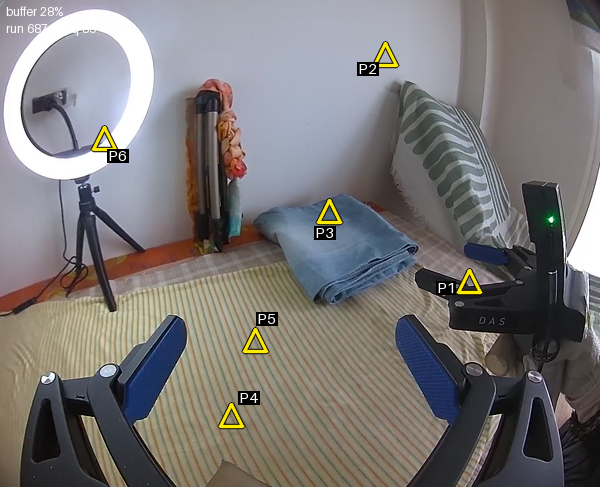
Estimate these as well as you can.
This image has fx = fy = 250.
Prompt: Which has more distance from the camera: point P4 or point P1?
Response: Point P1.

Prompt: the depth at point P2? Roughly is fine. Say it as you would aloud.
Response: Twenty-one inches.

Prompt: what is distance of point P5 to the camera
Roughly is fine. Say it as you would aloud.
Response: Twelve inches.

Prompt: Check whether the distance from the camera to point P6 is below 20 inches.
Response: Yes.

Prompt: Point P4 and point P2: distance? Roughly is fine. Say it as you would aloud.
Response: Thirty-four inches.

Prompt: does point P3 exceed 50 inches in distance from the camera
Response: No.

